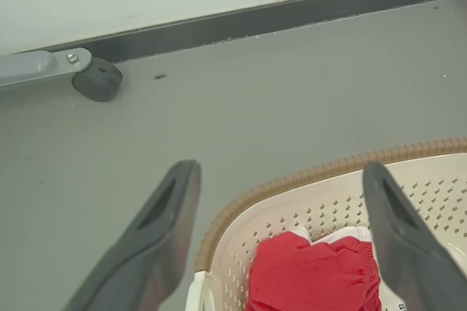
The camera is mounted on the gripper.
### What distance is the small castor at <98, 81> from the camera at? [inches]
21.4 inches

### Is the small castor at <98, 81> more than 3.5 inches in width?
no

